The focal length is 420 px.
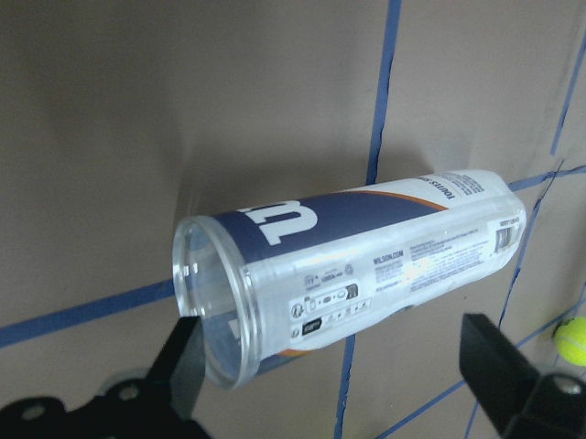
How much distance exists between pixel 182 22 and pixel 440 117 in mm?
190

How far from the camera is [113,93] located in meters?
0.17

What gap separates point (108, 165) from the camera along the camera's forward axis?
0.580ft

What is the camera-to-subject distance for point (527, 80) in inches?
13.63

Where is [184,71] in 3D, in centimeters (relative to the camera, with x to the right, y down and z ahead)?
(-4.8, -6.4, 18.2)

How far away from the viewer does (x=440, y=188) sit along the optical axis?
0.23 metres

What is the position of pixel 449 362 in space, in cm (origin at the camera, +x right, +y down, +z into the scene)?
(15.3, 14.1, 42.2)

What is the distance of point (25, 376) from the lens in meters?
0.18

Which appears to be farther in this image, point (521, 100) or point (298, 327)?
point (521, 100)

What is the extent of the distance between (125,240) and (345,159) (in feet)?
0.43

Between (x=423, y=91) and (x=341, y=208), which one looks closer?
(x=341, y=208)

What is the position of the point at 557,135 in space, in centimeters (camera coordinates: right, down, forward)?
(25.1, -8.2, 40.6)

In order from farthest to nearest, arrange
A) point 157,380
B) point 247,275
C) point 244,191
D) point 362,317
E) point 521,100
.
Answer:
point 521,100 > point 244,191 > point 362,317 > point 247,275 > point 157,380

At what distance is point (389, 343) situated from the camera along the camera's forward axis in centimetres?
34.7

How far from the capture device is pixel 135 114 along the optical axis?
6.95 inches

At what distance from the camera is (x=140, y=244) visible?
7.71 inches

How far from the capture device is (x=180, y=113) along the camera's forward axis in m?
0.19

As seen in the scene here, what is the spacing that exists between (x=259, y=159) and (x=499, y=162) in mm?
239

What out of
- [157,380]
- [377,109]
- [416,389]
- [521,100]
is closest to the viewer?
[157,380]

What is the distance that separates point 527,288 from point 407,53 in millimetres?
344

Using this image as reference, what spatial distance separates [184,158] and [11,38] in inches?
3.01

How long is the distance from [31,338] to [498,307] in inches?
16.78
